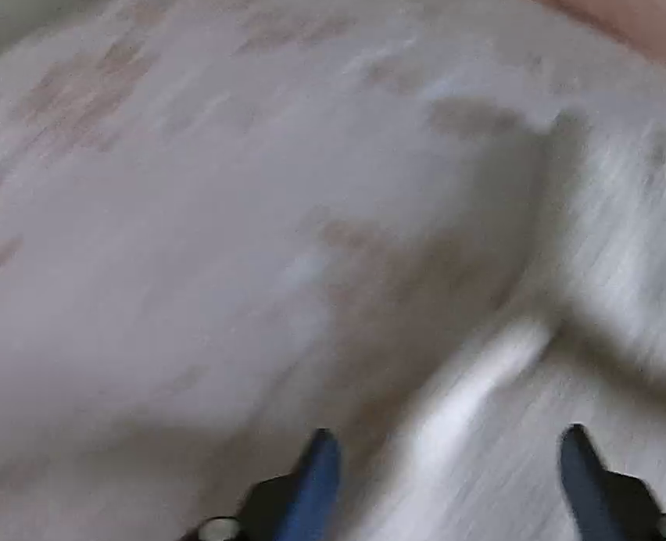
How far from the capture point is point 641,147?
27.6cm

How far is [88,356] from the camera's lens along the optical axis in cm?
14.0

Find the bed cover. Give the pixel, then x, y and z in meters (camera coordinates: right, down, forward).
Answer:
[97,191], at (-0.103, -0.035, 0.188)

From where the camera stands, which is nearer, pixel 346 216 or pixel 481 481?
pixel 481 481

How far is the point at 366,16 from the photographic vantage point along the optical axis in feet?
1.12

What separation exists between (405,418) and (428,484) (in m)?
0.02

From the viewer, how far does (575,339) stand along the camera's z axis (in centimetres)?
16.5

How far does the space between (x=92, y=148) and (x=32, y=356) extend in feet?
0.36

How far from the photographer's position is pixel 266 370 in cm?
14.5

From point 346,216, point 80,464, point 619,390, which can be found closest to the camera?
point 80,464

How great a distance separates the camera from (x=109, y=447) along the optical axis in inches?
4.79

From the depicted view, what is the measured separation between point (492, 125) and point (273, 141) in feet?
0.41

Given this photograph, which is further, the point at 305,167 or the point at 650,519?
the point at 305,167

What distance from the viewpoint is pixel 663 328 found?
169 millimetres

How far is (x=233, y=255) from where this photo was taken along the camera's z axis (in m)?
0.17

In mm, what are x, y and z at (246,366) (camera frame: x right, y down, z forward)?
(-27, 29, 145)

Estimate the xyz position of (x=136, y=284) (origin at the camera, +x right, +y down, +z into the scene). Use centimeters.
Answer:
(-7.0, 0.3, 16.0)

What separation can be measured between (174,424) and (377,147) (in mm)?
157
